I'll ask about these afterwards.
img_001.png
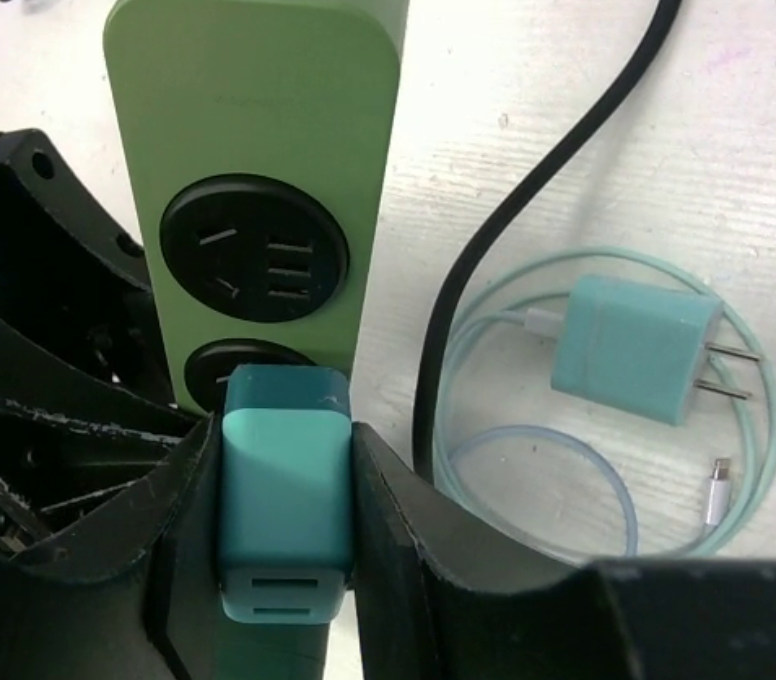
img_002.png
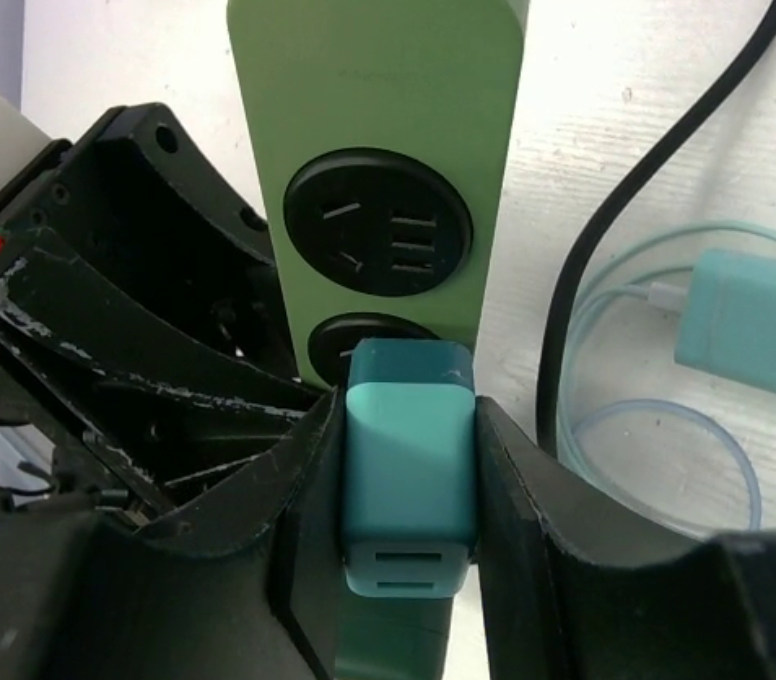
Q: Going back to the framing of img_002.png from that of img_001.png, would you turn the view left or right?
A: left
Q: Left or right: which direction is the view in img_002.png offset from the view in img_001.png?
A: left
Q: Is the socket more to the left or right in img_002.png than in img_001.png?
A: right
